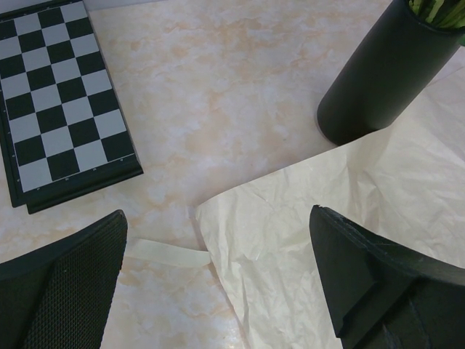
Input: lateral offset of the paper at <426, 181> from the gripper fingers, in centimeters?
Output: Right: 28.8cm.
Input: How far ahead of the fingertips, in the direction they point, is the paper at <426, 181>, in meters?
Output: 0.197m.
